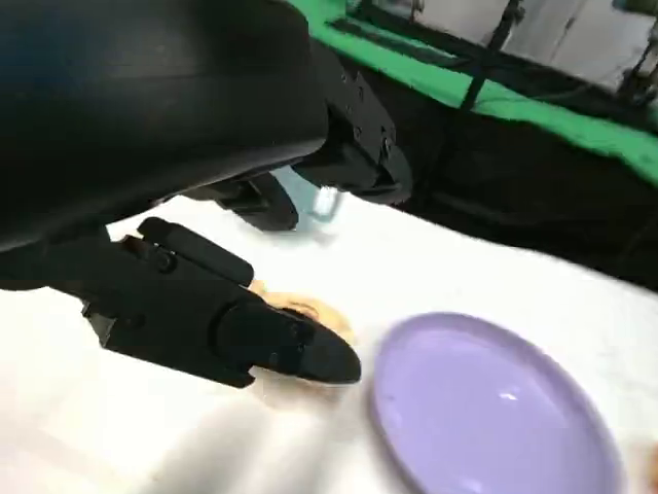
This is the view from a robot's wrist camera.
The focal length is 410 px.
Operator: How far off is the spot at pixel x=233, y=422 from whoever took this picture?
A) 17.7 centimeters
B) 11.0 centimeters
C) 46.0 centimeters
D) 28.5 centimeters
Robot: D) 28.5 centimeters
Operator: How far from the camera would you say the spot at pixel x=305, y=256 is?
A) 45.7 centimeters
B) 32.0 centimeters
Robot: A) 45.7 centimeters
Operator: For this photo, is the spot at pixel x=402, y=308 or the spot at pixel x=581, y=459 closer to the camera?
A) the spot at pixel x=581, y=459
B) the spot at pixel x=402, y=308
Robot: A) the spot at pixel x=581, y=459
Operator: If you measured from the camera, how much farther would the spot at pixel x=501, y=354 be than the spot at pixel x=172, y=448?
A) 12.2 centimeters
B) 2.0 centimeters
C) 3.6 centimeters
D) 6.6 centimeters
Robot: A) 12.2 centimeters
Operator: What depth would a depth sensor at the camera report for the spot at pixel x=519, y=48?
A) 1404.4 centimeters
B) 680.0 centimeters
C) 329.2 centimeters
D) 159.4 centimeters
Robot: D) 159.4 centimeters
